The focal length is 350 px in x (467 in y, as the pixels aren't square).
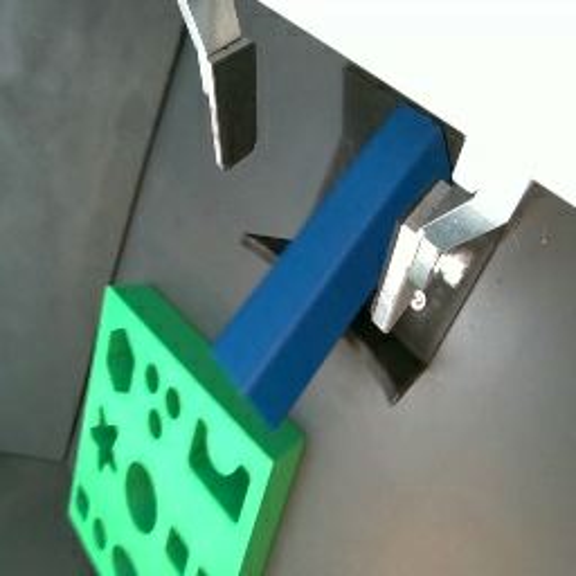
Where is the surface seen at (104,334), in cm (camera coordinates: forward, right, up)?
(36.7, -18.5, -3.4)

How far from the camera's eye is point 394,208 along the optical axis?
186mm

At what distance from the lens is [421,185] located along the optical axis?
195 millimetres

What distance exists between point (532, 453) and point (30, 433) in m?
0.582

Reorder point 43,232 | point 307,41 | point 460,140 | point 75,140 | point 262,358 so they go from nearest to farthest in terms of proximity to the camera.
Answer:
point 262,358, point 460,140, point 307,41, point 75,140, point 43,232

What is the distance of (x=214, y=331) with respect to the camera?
34.7 centimetres

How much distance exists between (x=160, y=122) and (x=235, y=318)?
0.279 m

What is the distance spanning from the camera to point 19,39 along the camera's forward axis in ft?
1.095

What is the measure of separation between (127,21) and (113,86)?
4.9cm

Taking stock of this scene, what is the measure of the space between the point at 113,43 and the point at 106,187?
0.112 meters

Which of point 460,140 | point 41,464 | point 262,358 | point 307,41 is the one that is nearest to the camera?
point 262,358

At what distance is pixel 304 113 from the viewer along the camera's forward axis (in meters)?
0.286

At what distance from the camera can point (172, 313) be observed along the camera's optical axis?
14.51 inches

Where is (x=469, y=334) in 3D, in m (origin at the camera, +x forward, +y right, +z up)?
(0.224, 0.120, -0.021)

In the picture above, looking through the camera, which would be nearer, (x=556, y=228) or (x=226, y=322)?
(x=556, y=228)

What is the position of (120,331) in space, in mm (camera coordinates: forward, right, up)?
(369, -169, -33)

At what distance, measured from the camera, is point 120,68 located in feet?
1.166

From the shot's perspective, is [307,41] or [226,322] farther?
[226,322]

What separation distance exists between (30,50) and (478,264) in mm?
417

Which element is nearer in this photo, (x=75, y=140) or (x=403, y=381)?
(x=403, y=381)

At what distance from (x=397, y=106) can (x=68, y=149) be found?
1.125ft

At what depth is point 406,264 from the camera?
117 mm

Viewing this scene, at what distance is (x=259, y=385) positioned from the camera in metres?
0.162
